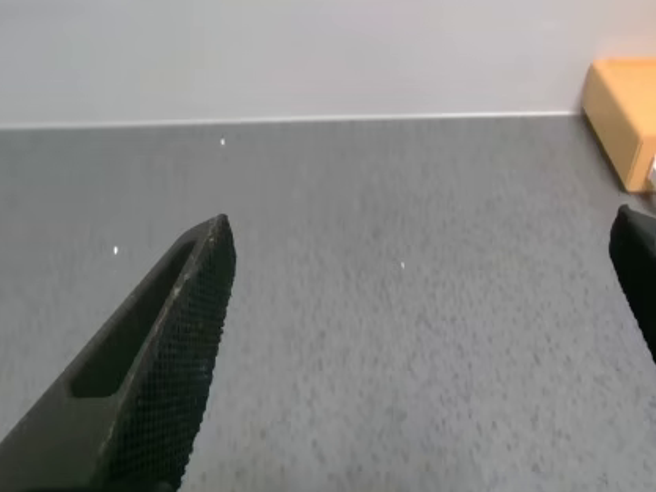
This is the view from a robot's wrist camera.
> I need the actual distance from the spot at x=5, y=475 to the spot at x=195, y=368, not the on-screen one.
About 3.4 cm.
> Based on this photo, what's the distance between the spot at x=479, y=139 and the spot at x=434, y=313?
About 33.0 cm.
> Estimate depth: the spot at x=434, y=313.
About 46.0 cm.
> nearer the camera? the spot at x=376, y=183 or the spot at x=5, y=475
The spot at x=5, y=475.
> Between the spot at x=195, y=368 and the spot at x=585, y=241, which is at greater depth?
The spot at x=585, y=241.
> How far back from the lens is the spot at x=479, y=139?
About 68.8 cm.
> How far is the spot at x=425, y=379 from where the picture was taken?
About 40.8 cm.
